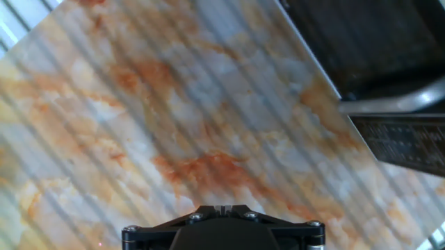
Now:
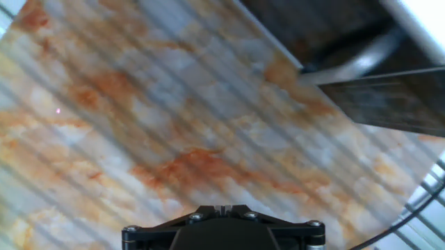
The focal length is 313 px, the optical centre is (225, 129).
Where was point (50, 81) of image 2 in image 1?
[96, 56]
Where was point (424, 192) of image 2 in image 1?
[430, 246]
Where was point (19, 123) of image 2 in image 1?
[54, 89]
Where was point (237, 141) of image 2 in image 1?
[261, 154]
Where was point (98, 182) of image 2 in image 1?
[118, 164]
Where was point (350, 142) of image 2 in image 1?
[370, 179]
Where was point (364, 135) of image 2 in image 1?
[384, 176]
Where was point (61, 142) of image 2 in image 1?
[92, 116]
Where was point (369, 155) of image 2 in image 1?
[385, 198]
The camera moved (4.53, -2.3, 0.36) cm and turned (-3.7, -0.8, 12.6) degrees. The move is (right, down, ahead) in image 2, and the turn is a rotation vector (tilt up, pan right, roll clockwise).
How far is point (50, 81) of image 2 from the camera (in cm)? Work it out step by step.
Match in image 1: (96, 56)
Lens distortion: small
Corrected for the turn = (96, 56) rotated by (3.7, 0.8, -12.6) degrees = (84, 65)
Shift in x = 84 - 50 = 34 px
Pixels from centre = 84 - 225 = -141 px
Depth = (focal length * move right - pixels from centre * move ahead) / shift = (313 * 4.53 - (-141) * 0.36) / 34 = (1417.89 - (-50.76)) / 34 = 1468.65 / 34 = 43.2 cm
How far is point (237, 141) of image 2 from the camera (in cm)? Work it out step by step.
Match in image 1: (261, 154)
Lens distortion: small
Corrected for the turn = (261, 154) rotated by (3.7, 0.8, -12.6) degrees = (268, 125)
Shift in x = 268 - 237 = 31 px
Pixels from centre = 268 - 225 = 43 px
Depth = (focal length * move right - pixels from centre * move ahead) / shift = (313 * 4.53 - 43 * 0.36) / 31 = (1417.89 - 15.48) / 31 = 1402.41 / 31 = 45.2 cm
